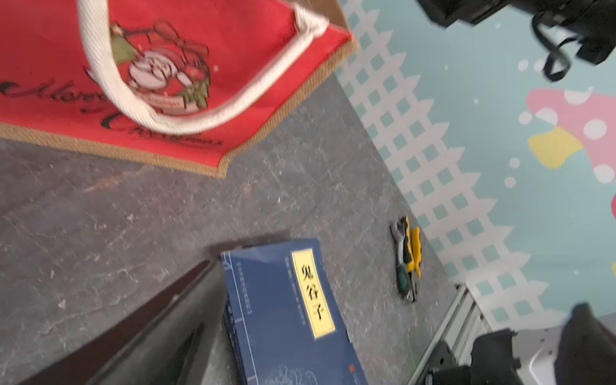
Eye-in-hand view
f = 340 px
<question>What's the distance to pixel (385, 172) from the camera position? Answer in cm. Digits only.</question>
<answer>76.0</answer>
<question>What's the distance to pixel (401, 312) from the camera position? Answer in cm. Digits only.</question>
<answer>57.5</answer>
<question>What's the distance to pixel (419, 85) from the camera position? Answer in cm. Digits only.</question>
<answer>71.5</answer>
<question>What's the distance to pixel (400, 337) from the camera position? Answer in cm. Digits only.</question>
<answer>54.3</answer>
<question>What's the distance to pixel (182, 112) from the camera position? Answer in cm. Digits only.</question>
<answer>31.5</answer>
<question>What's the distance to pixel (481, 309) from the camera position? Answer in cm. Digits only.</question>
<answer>74.6</answer>
